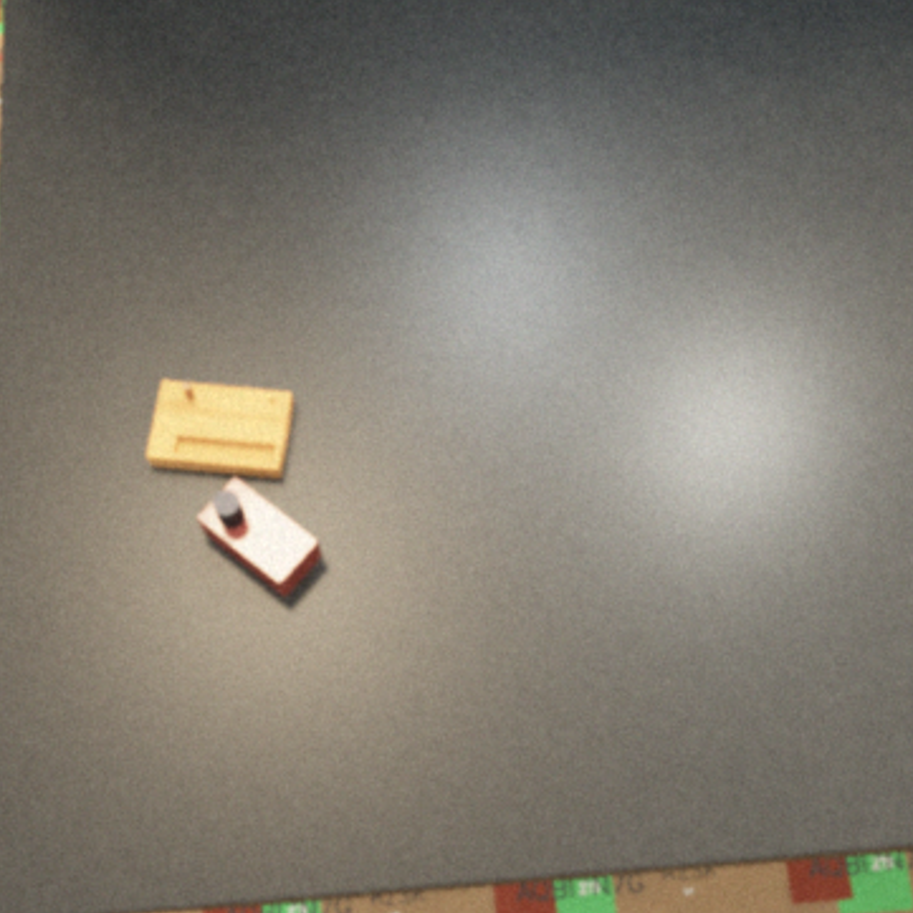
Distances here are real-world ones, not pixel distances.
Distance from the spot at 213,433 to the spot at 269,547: 12.4 cm
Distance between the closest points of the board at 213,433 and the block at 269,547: 1.7 cm
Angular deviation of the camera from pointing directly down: 25°
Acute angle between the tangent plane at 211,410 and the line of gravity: 90°
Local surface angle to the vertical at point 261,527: 90°
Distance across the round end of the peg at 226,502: 2.2 cm
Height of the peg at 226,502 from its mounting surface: 3.0 cm
